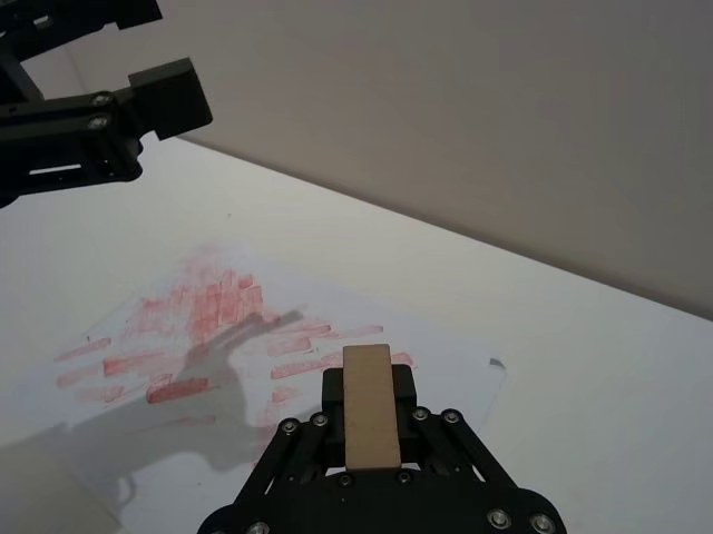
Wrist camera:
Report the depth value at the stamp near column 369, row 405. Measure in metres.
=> Approximately 0.149 metres.
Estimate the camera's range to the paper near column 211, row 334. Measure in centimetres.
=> Approximately 33.2 centimetres.
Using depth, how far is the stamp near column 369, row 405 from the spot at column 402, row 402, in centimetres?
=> Approximately 1.2 centimetres.
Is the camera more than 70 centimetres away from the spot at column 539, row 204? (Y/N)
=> N.
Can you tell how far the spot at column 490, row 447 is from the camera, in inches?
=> Approximately 10.0 inches.
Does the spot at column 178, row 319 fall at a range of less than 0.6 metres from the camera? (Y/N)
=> Y.
